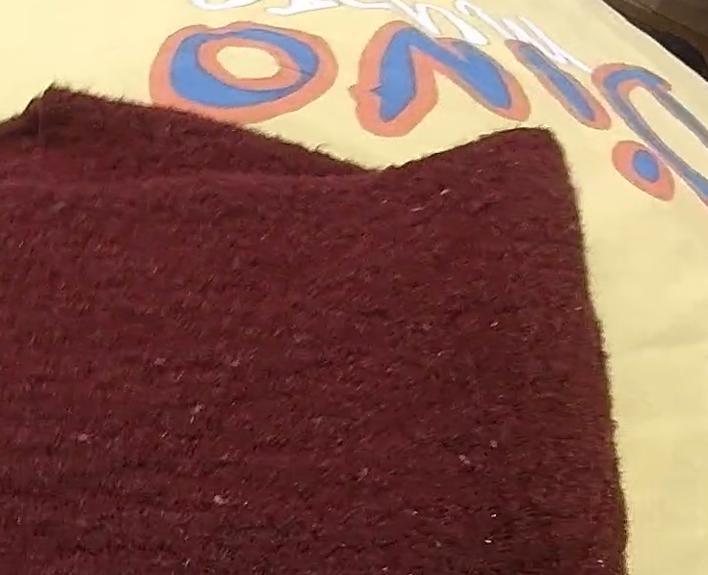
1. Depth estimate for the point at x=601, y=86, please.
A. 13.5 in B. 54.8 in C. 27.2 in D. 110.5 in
A.
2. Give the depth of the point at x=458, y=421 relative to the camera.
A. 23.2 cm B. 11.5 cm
B.
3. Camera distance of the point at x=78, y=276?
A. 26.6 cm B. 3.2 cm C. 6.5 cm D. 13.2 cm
D.
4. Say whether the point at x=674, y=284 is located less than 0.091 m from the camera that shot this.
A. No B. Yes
A.
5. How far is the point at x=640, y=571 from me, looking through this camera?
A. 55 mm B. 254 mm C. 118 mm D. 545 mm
C.
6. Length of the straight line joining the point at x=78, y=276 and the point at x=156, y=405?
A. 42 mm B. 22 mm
A.
